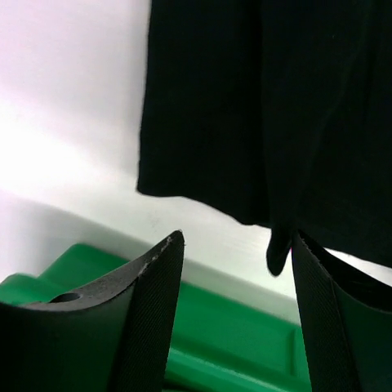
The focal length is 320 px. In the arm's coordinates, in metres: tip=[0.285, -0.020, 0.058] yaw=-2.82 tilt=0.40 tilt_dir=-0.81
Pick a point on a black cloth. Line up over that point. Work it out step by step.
Black cloth: pixel (340, 122)
Spot straight below the gripper: (249, 189)
Gap right in the image: about 0.046 m
Gap up in the image: about 0.041 m
Image right, in the arm's axes = (cos(yaw), sin(yaw)) = (cos(-2.82), sin(-2.82)) = (-0.949, -0.316)
Image up, in the arm's axes = (-sin(yaw), cos(yaw)) = (0.316, -0.949)
Move = gap right * image right + gap up * image up = 0.046 * (-0.949, -0.316) + 0.041 * (0.316, -0.949) = (-0.031, -0.053) m
Goal = tip + move = (0.285, -0.020) + (-0.031, -0.053) = (0.254, -0.073) m
Length of the move = sqrt((-0.031)^2 + (-0.053)^2) = 0.061 m
Lined up before the move (within 0.02 m)? 0.061 >= 0.02, so no
